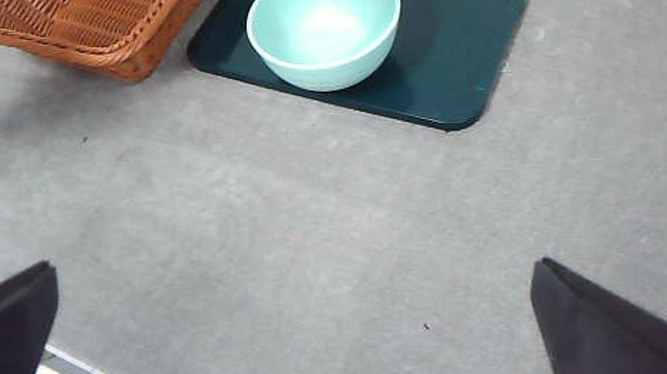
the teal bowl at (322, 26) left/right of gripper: right
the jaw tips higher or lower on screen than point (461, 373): higher
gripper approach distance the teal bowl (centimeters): 44
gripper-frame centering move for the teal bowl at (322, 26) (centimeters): right 2, down 5
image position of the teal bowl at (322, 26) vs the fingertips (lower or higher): higher
